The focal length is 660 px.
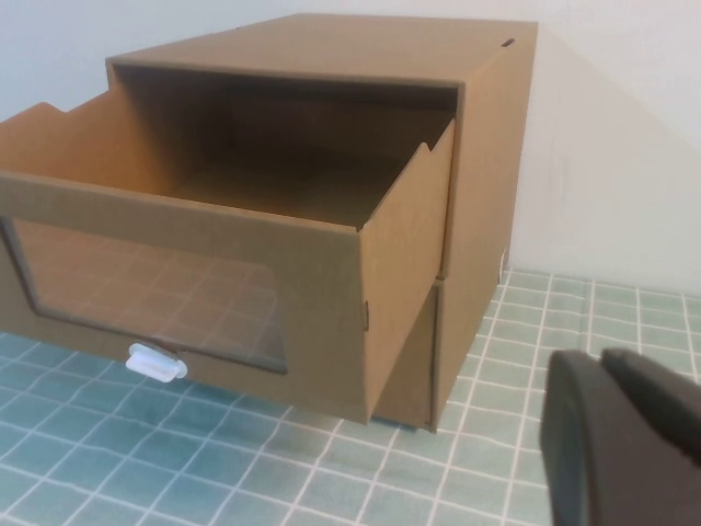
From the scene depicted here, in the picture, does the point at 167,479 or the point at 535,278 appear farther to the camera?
the point at 535,278

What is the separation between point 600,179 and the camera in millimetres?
733

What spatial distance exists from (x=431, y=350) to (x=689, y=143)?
0.39 meters

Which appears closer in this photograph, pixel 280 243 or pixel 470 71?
pixel 280 243

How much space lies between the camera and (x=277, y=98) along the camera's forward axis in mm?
637

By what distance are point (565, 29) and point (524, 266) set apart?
278 millimetres

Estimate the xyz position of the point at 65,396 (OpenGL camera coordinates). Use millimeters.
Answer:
(-249, -114, -602)

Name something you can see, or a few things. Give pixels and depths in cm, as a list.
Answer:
- pale wall (613,166): 72.2 cm
- sleeve (486,166): 54.2 cm

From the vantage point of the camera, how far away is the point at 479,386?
0.60 m

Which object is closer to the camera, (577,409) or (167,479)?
(577,409)

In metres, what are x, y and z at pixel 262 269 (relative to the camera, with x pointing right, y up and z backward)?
(-0.040, 0.001, -0.333)

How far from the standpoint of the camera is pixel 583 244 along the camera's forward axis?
776 mm

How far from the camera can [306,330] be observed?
0.34m

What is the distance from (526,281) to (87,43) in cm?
62.7

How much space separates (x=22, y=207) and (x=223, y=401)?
0.901 ft

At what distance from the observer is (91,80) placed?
880 millimetres

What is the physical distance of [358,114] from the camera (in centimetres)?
61.6

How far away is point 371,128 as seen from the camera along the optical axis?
2.027 feet
